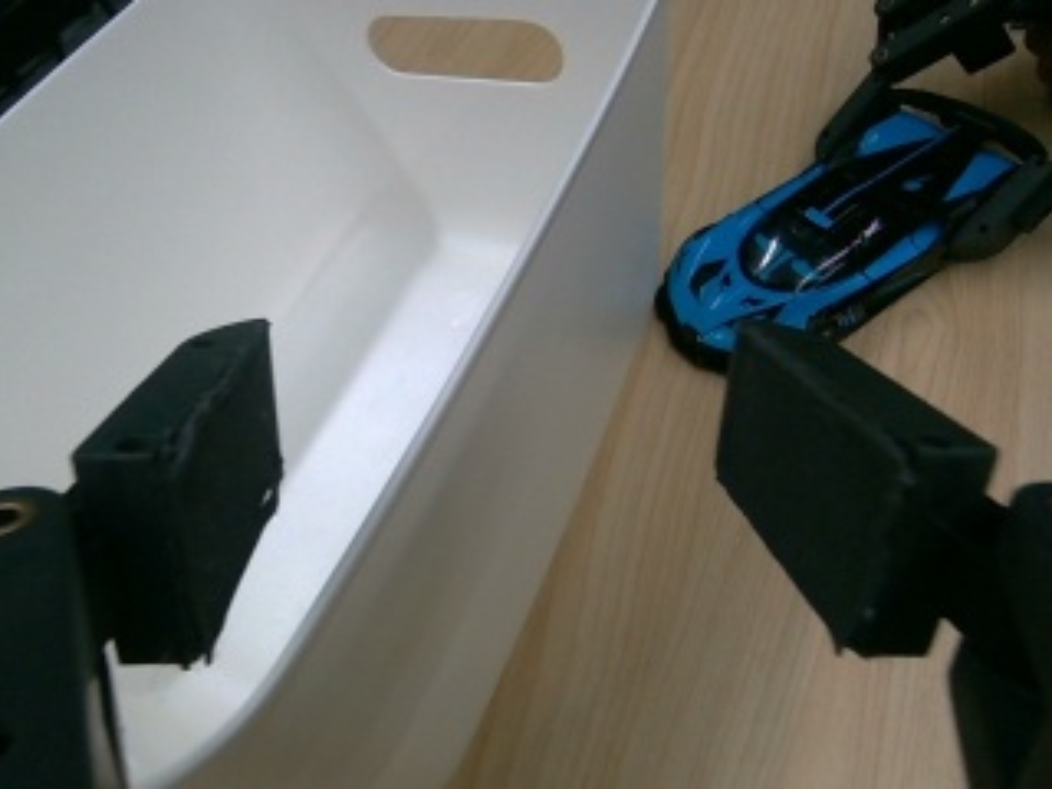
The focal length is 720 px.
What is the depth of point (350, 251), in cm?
34.4
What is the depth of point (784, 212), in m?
0.286
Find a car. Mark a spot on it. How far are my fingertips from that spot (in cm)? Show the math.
Where the fingertips would meet: pixel (492, 364), depth ~ 10.8 cm
Car: pixel (820, 254), depth ~ 27.2 cm
Ahead = object depth - fingertip depth = 27.2 - 10.8 = 16.4 cm
Right of the fingertips ~ 13.3 cm
Down from the fingertips ~ -4.9 cm
Total distance = sqrt(ahead**2 + right**2 + down**2) = sqrt(16.4**2 + 13.3**2 + (-4.9)**2) = 21.7 cm
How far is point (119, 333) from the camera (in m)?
0.263
